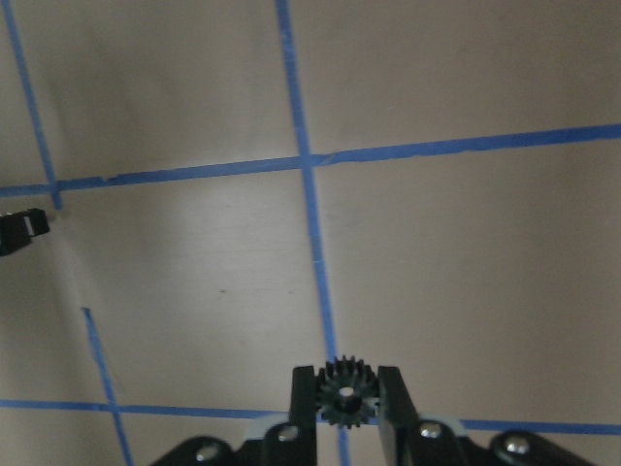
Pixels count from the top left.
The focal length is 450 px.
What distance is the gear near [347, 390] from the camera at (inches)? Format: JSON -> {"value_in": 5.6}
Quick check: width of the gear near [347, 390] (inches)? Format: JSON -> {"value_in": 0.7}
